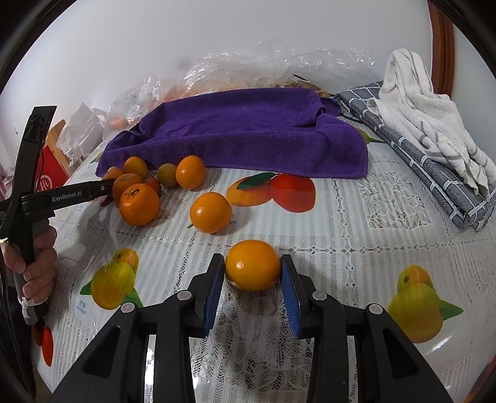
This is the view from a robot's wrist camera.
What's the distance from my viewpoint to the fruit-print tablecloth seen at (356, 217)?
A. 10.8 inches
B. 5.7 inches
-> B
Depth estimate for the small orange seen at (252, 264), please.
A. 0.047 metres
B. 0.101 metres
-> B
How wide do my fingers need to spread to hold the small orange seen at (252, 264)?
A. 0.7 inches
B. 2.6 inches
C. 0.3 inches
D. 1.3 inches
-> D
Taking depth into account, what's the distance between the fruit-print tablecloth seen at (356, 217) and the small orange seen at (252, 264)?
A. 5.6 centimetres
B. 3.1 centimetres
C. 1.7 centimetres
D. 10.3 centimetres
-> D
